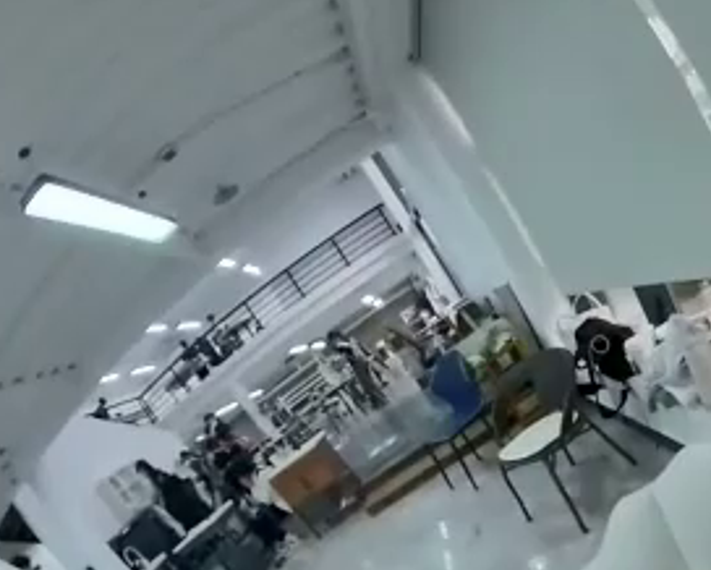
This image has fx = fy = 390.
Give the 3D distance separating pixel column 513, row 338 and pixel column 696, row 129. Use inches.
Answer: 72.0 inches
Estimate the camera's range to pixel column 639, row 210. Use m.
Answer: Looks like 1.201 meters.
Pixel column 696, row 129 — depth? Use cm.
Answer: About 79.9 centimeters from the camera.
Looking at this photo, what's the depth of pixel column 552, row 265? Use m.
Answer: Looks like 2.287 meters.
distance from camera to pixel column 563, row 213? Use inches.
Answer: About 71.5 inches.
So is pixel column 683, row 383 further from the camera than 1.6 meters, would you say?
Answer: No.
